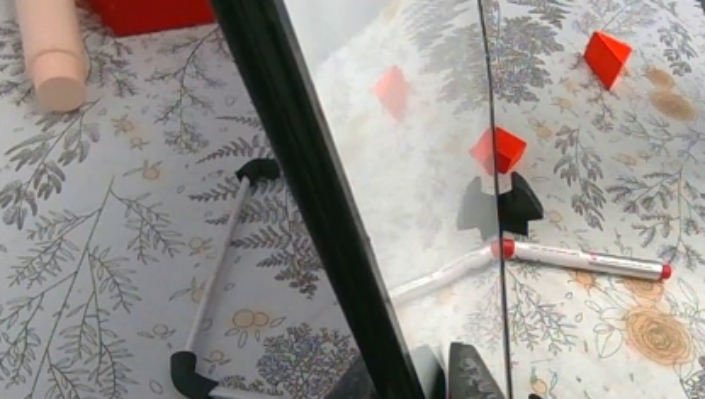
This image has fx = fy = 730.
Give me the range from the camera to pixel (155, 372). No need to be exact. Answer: 32 cm.
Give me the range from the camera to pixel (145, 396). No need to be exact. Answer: 31 cm.
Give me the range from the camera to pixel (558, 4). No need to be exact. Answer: 67 cm.
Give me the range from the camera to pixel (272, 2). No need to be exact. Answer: 7 cm.
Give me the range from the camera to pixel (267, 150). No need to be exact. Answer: 44 cm.
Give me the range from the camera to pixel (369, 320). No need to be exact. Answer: 10 cm.
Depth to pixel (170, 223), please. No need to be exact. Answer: 38 cm.
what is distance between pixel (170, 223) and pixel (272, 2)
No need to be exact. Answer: 32 cm.
